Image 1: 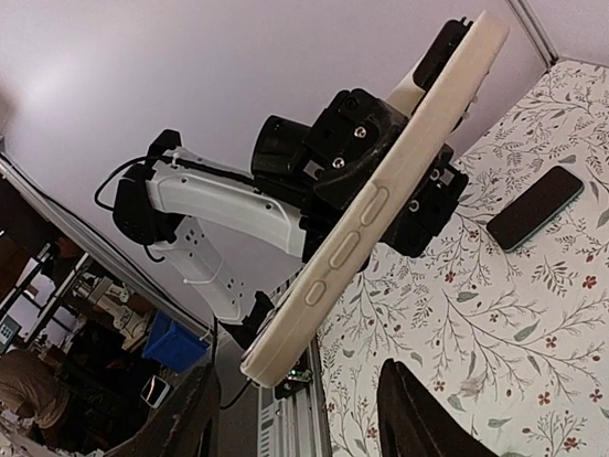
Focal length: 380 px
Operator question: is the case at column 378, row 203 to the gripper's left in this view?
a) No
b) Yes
a
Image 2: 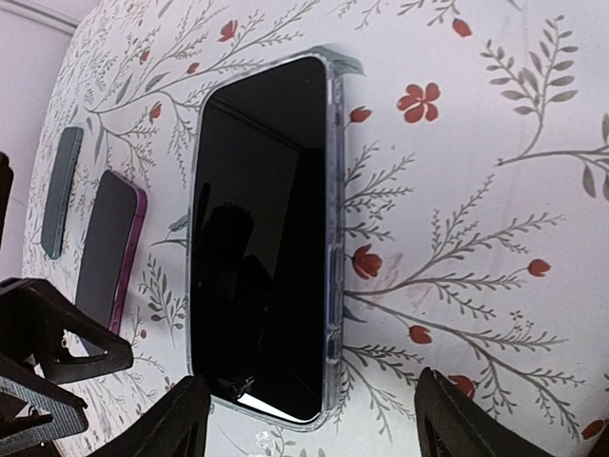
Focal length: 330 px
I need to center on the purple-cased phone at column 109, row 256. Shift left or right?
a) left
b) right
a
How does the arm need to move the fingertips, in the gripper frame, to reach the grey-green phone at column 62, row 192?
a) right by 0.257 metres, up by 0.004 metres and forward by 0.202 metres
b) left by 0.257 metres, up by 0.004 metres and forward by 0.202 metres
b
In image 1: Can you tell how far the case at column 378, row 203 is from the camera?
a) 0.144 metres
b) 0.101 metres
b
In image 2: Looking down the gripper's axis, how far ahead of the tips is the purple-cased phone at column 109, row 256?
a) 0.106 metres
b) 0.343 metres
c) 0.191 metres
a
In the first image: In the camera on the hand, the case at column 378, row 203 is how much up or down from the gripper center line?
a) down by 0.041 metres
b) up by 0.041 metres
b
